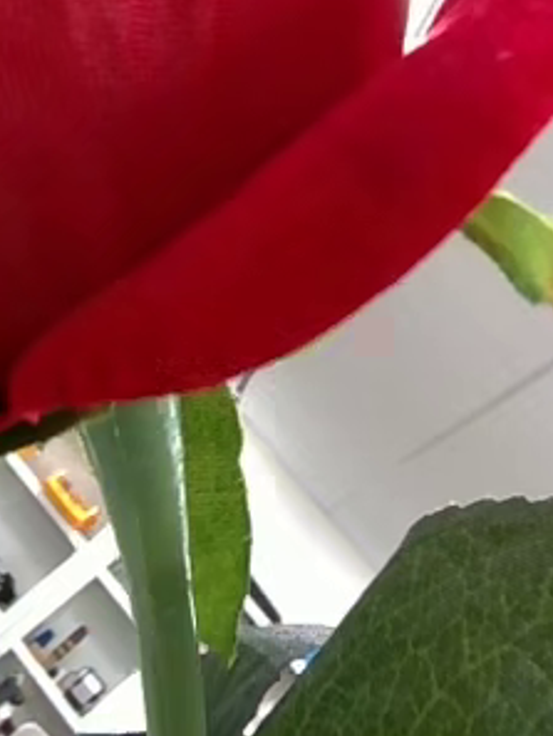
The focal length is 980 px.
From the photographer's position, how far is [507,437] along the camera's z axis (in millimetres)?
3742

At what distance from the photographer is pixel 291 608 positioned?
546.4 centimetres

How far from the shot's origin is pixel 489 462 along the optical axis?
395.6 cm

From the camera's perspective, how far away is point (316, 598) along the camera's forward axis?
17.574 feet

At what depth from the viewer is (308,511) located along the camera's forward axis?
5.543 m
